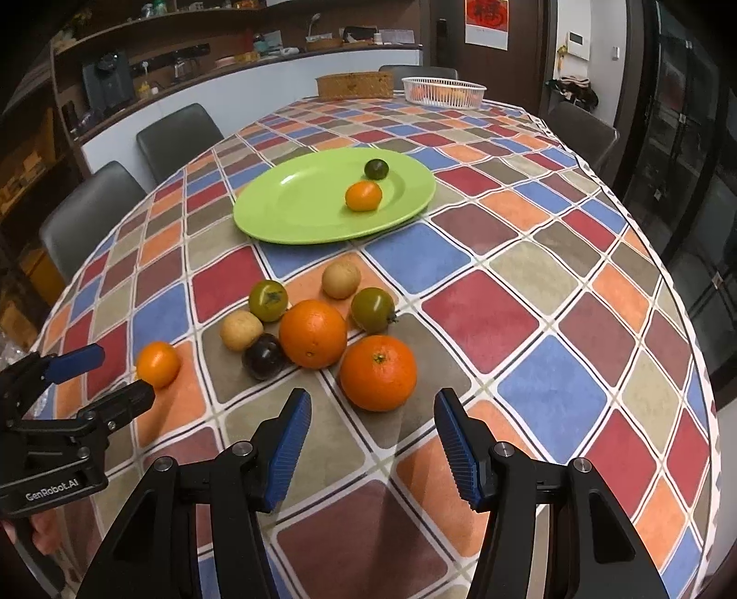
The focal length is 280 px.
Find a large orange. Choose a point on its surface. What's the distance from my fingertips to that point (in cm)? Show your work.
Where the fingertips would meet: pixel (375, 396), depth ≈ 12.9 cm
Large orange: pixel (377, 375), depth ≈ 13.5 cm
Ahead = object depth − fingertip depth = 13.5 − 12.9 = 0.6 cm
Right of the fingertips ≈ 0.1 cm
Down from the fingertips ≈ -0.9 cm
Total distance = √(ahead² + right² + down²) = √(0.6² + 0.1² + (-0.9)²) = 1.1 cm
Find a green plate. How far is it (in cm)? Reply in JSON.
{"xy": [295, 202], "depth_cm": 28.5}
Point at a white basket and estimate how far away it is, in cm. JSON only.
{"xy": [436, 92], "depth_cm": 60.2}
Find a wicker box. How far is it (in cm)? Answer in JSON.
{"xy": [372, 84], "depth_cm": 69.3}
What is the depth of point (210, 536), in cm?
10.5
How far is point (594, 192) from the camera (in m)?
0.322
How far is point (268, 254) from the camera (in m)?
0.240
